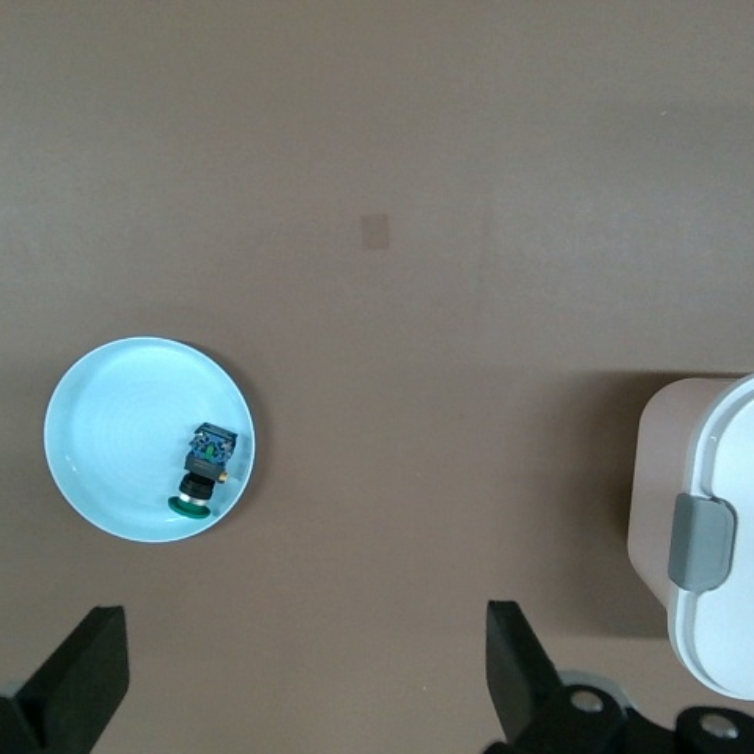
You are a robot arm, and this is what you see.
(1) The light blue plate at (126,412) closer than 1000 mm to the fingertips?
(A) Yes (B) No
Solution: (A) Yes
